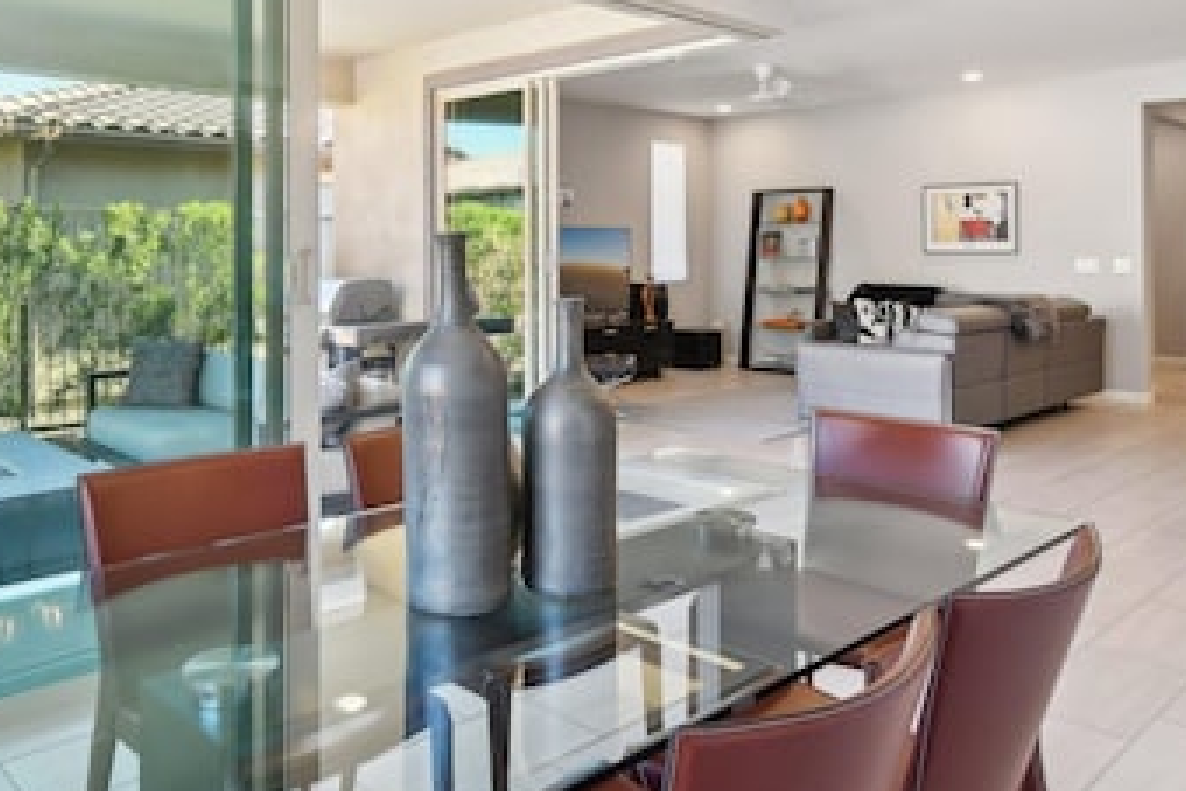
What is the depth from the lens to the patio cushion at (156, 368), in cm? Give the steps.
Edges: (126, 372), (200, 372)
Physical span across the line of sight ≈ 22.2 cm
Apparent span = 200 − 126 = 74 px
Focal length ≈ 1010 px
Distance from the camera = focal length × physical span / apparent span = 1010 × 22.2 / 74 = 303.0 cm
